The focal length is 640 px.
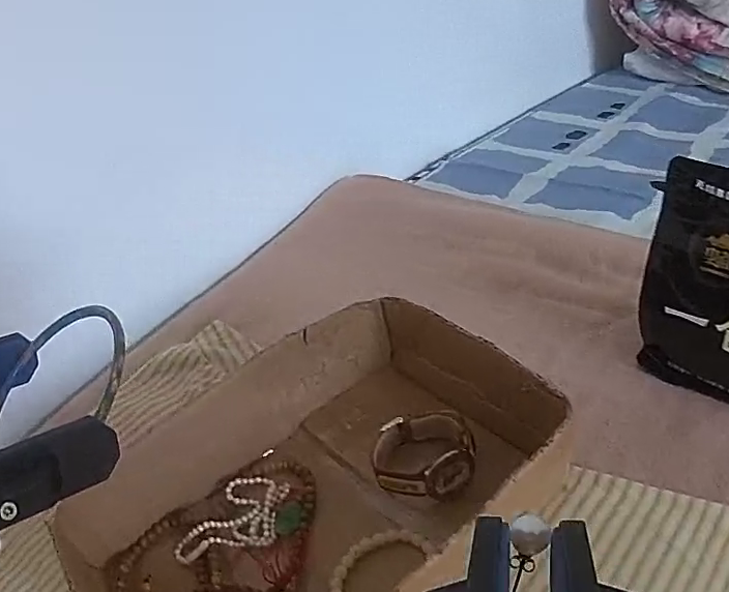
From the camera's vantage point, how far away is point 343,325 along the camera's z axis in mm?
414

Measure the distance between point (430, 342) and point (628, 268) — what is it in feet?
0.70

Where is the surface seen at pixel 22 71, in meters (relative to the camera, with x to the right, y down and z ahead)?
(-0.269, -0.172, 0.415)

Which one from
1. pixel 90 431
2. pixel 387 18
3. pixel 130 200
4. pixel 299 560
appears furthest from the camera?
pixel 387 18

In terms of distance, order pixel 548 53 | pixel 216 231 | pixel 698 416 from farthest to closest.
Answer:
1. pixel 548 53
2. pixel 216 231
3. pixel 698 416

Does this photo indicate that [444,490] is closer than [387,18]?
Yes

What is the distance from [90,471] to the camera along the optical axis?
0.515 feet

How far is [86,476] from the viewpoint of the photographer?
15.6 centimetres

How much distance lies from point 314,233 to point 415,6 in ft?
1.01

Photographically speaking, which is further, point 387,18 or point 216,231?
point 387,18

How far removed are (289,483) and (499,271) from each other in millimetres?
265

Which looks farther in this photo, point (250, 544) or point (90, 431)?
point (250, 544)

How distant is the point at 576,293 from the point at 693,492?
0.21m

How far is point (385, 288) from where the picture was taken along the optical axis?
0.55 metres

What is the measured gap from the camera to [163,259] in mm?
568

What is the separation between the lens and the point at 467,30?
2.616 feet

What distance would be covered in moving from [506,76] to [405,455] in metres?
0.70

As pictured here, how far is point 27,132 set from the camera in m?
0.43

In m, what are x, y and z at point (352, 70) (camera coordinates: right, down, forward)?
(-0.022, -0.248, 0.676)

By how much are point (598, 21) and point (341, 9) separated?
65.2 centimetres

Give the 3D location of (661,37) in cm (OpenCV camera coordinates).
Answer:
(47.9, -46.1, 94.6)

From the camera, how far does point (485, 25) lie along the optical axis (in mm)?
819

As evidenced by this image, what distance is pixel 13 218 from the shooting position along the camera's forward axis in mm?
447
